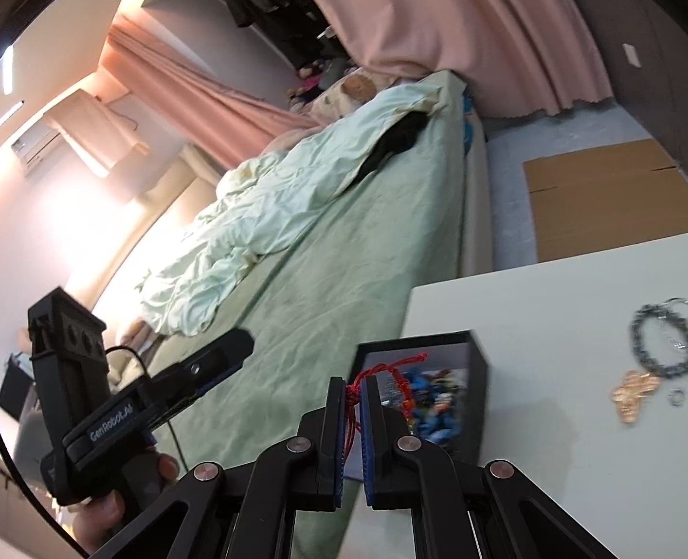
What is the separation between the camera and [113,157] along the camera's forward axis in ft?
5.224

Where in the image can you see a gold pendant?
[636, 393]

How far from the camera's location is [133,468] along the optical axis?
11.9 cm

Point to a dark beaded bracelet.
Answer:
(658, 337)

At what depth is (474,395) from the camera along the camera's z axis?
175mm

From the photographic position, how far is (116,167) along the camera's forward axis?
164.8 centimetres

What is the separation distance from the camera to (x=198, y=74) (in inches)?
58.66

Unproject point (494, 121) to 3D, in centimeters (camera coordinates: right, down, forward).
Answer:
(80.0, -88.4, 132.3)

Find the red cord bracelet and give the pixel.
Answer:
(385, 367)

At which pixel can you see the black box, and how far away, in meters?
[480, 388], 0.187 meters

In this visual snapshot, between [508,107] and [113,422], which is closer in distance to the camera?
[113,422]

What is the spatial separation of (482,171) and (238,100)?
1560mm

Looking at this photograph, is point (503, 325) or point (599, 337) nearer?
point (599, 337)

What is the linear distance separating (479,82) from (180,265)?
1.578 m

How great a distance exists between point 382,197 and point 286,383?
38.5cm

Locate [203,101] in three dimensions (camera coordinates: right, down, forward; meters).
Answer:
(-0.995, -1.290, 1.694)

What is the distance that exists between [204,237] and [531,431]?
1221mm

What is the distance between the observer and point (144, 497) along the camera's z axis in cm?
11.2

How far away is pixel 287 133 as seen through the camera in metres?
1.669

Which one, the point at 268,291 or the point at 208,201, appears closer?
the point at 268,291

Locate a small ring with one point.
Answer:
[676, 397]

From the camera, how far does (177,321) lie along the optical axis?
2.887 feet
